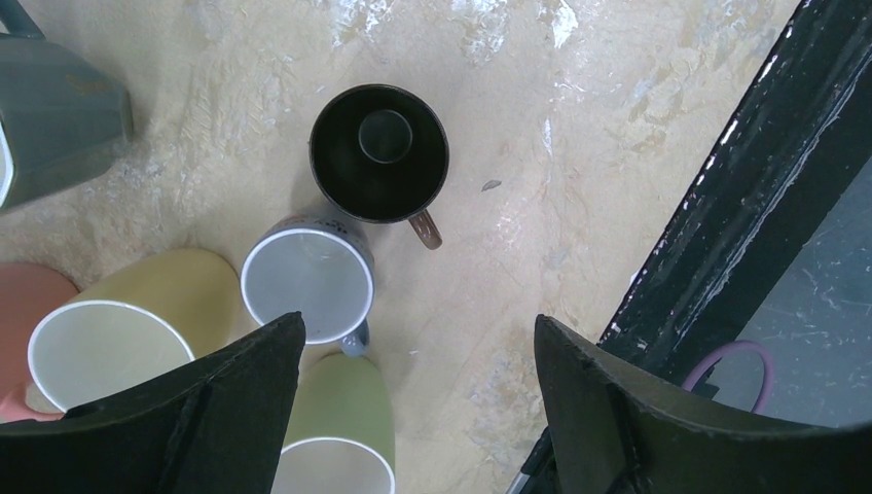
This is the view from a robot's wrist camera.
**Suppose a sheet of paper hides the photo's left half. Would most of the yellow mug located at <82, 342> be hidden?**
yes

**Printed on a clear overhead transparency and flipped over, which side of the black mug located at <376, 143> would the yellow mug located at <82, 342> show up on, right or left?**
right

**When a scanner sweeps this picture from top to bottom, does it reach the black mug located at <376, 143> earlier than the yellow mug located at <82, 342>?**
yes

